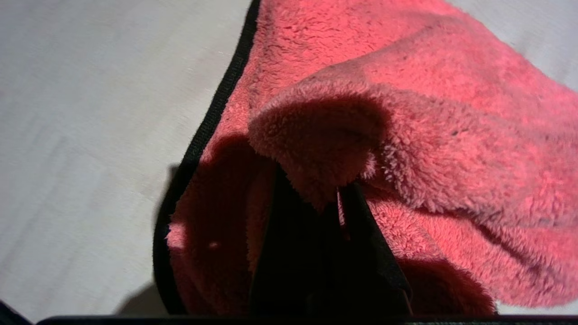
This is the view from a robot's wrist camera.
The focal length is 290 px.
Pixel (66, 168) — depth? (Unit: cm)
Approx. 14.6 cm.
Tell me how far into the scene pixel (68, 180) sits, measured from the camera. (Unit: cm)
Approx. 14.5 cm.
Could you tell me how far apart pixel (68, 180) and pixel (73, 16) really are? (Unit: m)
Approx. 0.092 m.
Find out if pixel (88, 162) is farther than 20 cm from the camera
No.
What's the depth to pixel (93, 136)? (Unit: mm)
Approx. 148 mm.
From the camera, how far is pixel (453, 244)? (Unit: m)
Approx. 0.129 m.
